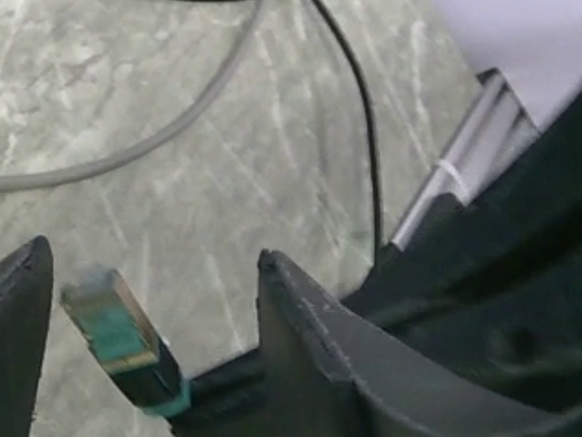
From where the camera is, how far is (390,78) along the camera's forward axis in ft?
1.82

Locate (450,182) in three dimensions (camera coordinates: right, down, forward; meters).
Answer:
(0.120, -0.028, 0.571)

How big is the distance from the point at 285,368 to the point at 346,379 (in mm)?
25

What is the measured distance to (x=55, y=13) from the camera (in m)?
0.34

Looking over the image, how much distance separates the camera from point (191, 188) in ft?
1.24

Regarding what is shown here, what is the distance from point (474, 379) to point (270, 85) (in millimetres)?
324

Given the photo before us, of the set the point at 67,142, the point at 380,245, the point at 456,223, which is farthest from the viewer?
the point at 380,245

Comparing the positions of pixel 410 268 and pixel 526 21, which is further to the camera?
pixel 526 21

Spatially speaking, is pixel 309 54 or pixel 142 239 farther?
pixel 309 54

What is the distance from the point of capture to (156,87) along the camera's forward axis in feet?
1.24

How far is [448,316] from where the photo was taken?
6.23 inches

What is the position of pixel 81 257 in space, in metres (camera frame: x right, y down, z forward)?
(-0.095, 0.018, 0.318)

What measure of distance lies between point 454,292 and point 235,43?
30.8 centimetres

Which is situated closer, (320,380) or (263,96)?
(320,380)

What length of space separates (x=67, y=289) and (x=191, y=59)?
28.7cm

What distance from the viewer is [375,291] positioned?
16.9 cm

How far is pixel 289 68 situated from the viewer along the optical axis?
0.47 m

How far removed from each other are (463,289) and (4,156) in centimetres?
21.9

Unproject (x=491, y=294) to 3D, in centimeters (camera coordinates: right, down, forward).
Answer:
(4.1, 1.6, 16.0)

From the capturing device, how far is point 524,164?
16.2cm

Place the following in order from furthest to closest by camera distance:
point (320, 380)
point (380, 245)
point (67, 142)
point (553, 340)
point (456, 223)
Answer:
point (380, 245)
point (67, 142)
point (456, 223)
point (553, 340)
point (320, 380)

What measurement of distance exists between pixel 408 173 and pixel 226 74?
0.17 meters

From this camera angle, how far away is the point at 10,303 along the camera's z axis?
4.27 inches
